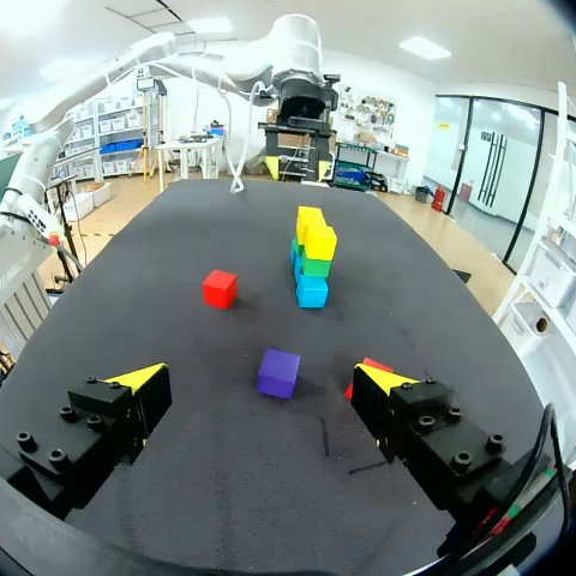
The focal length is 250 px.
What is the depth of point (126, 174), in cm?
419.2
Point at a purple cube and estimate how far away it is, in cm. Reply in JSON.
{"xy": [277, 377], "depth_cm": 18.9}
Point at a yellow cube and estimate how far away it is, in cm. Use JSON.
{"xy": [319, 239], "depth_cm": 27.4}
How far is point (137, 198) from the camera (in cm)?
311.9
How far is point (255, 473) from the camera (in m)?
0.14
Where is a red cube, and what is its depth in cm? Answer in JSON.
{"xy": [219, 287], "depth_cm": 27.7}
